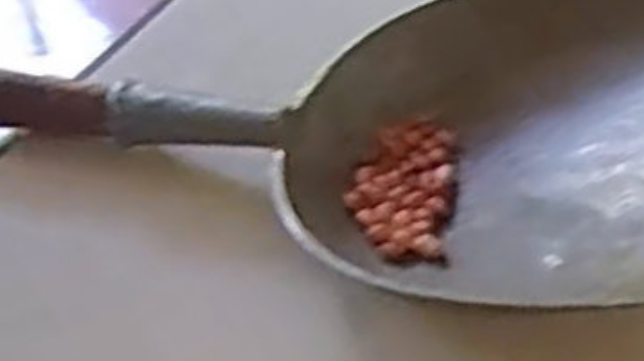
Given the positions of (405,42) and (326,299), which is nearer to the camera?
(326,299)

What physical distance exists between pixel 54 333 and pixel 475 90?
0.223m

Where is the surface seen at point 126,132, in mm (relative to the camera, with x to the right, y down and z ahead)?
(-92, -23, 555)

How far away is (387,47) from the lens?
1.836ft

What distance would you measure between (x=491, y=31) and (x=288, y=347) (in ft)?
0.591

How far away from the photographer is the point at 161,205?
21.44 inches

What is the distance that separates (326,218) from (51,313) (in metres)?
0.129

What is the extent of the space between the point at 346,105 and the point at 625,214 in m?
0.147

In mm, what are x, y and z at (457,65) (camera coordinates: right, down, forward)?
(66, -56, 556)

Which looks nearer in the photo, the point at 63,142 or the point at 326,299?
the point at 326,299

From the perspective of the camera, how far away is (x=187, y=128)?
54.9cm

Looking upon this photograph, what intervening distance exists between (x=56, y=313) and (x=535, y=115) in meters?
0.237

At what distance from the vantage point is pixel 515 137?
0.542m

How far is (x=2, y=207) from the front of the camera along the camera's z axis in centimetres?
55.2

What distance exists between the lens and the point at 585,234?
1.621ft

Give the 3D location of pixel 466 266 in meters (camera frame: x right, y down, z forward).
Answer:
(0.063, 0.038, 0.506)

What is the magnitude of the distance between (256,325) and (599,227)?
0.155 meters

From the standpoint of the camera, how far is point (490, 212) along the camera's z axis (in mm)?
524

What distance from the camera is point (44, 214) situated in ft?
1.805

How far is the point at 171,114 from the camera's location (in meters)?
0.547
